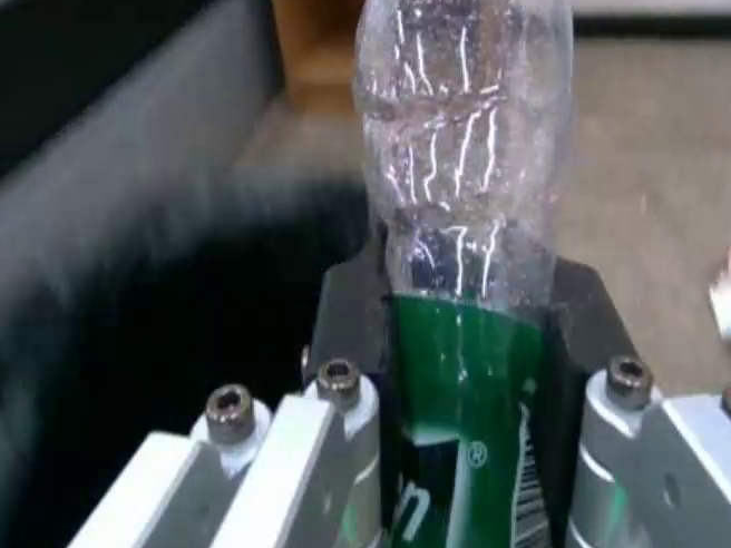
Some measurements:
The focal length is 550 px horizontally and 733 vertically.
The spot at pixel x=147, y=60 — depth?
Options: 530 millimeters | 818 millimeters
818 millimeters
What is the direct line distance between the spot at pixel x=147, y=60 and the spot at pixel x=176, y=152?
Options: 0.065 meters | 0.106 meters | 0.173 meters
0.106 meters
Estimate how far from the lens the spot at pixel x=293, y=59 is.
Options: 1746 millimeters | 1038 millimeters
1038 millimeters
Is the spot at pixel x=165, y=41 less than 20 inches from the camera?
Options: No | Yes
No
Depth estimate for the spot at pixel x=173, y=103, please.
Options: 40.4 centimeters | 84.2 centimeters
84.2 centimeters
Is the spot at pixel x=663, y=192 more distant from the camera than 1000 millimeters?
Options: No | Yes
No
